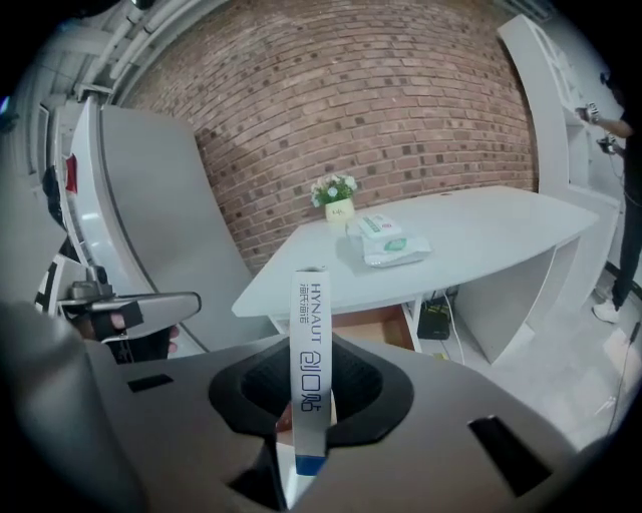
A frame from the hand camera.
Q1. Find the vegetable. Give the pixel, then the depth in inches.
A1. I don't see the vegetable anywhere in the frame.

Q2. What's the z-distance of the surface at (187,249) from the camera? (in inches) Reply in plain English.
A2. The scene depth at the surface at (187,249) is 18.4 inches.

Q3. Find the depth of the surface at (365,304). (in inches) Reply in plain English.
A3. The surface at (365,304) is at a depth of 7.5 inches.

